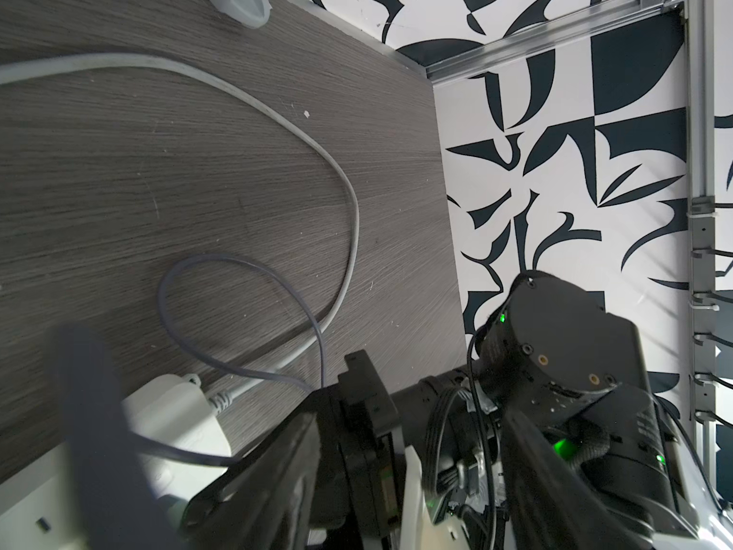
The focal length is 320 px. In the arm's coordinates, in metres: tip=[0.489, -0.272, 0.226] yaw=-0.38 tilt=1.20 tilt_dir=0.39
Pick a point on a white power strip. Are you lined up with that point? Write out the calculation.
White power strip: at (27, 515)
Going straight down, the gripper lands at: (108, 386)
Gap right in the picture ≈ -0.024 m
Gap up in the picture ≈ -0.050 m
Picture right, in the arm's axes = (cos(yaw), sin(yaw)) = (cos(-0.38), sin(-0.38)) = (0.929, -0.371)
Picture up, in the arm's axes = (-sin(yaw), cos(yaw)) = (0.371, 0.929)
Move = gap right × picture right + gap up × picture up = -0.024 × (0.929, -0.371) + (-0.050) × (0.371, 0.929) = (-0.041, -0.038) m
Goal = tip + move = (0.489, -0.272) + (-0.041, -0.038) = (0.448, -0.310) m
Length of the move = √((-0.041)² + (-0.038)²) = 0.056 m
Lined up (within 0.02 m)? 0.056 ≥ 0.02, so no
